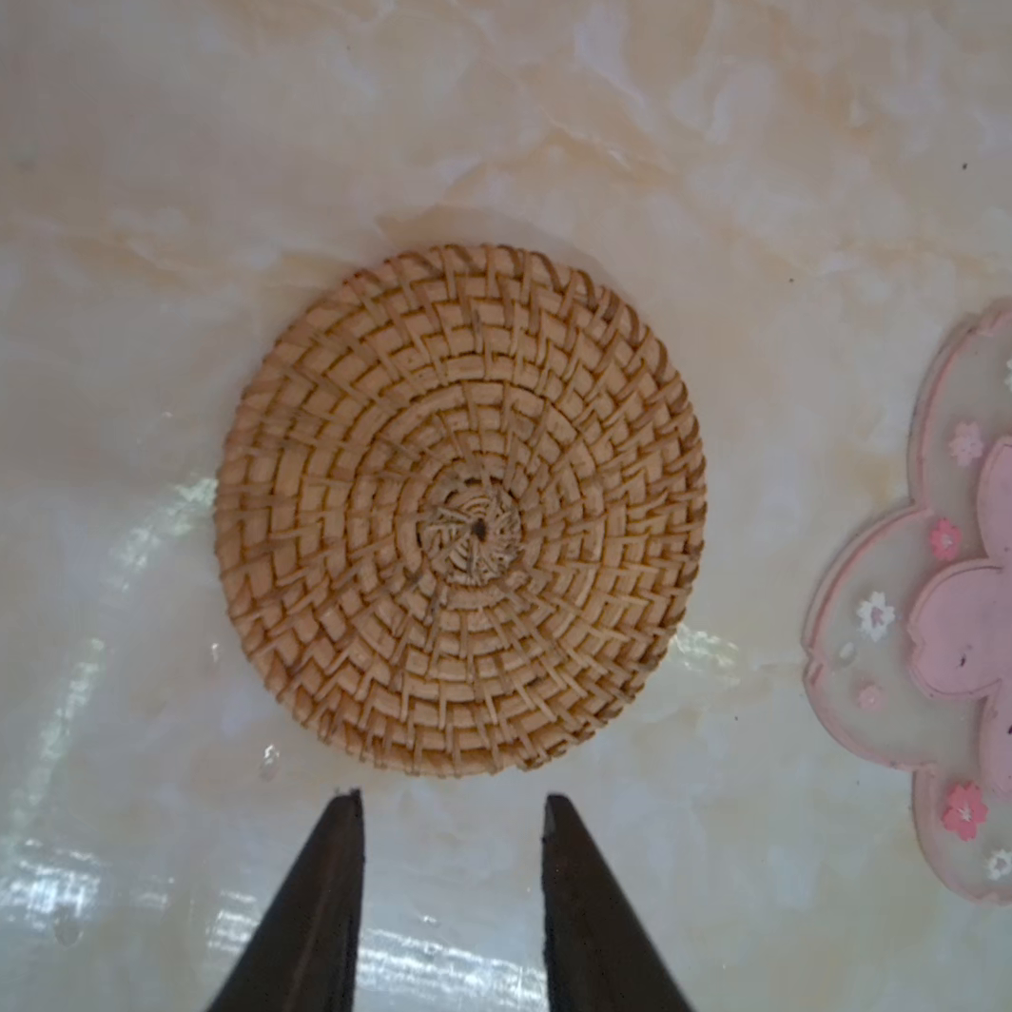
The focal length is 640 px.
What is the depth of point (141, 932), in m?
0.133
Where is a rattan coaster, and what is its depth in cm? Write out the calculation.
Position in the image: (459, 508)
Opposite edges: (459, 246), (459, 774)
Apparent span = 774 - 246 = 528 px
Actual span ~ 10.6 cm
Distance = focal length * actual span / apparent span = 640 * 10.6 / 528 = 12.8 cm
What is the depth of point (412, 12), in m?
0.130
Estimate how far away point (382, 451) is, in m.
0.133
